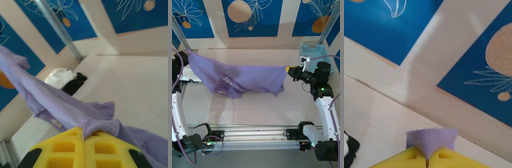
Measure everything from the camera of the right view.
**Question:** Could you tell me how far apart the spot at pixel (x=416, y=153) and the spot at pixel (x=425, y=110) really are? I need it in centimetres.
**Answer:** I'd say 62.1 centimetres.

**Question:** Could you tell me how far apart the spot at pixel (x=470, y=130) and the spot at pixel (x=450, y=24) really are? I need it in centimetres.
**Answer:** I'd say 39.8 centimetres.

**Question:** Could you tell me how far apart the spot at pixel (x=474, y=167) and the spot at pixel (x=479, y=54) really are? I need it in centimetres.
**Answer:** I'd say 50.7 centimetres.

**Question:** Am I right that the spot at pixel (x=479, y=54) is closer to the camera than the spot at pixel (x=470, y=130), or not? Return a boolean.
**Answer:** True

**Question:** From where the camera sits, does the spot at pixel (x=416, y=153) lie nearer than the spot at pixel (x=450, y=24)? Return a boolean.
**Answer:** True

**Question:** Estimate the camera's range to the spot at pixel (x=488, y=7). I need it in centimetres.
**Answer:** Approximately 47.4 centimetres.

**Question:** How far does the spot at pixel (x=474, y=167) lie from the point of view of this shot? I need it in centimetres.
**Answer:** The depth is 7.2 centimetres.

